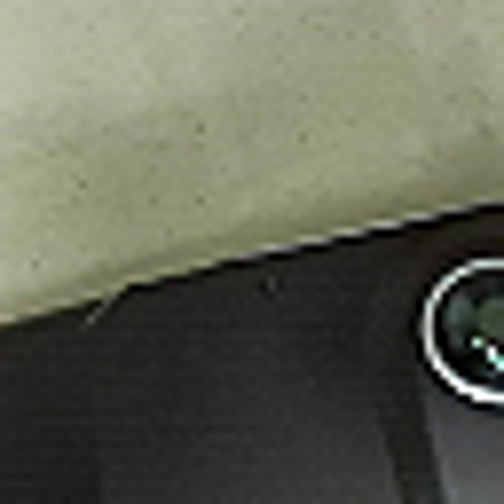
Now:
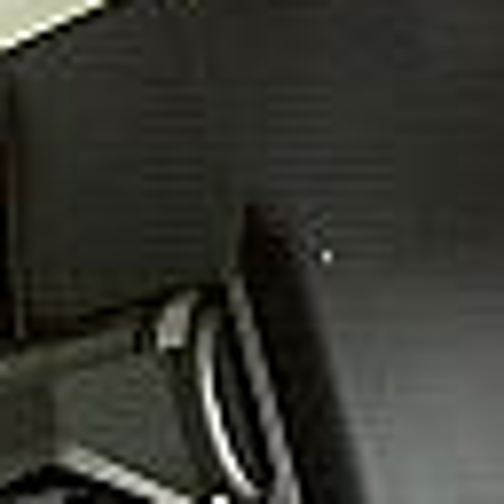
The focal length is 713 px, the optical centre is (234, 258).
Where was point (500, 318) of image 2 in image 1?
out of view
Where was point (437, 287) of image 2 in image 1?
out of view
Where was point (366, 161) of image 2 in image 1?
out of view
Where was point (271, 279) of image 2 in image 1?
out of view
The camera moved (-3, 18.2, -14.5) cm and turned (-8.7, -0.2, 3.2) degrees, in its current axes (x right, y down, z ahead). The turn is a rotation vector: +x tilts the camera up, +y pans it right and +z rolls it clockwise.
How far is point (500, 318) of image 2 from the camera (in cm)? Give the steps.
In image 1: out of view, so can't triangulate
Depth ≈ 37.9 cm
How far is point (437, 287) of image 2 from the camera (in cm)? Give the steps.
In image 1: out of view, so can't triangulate
Depth ≈ 39.0 cm
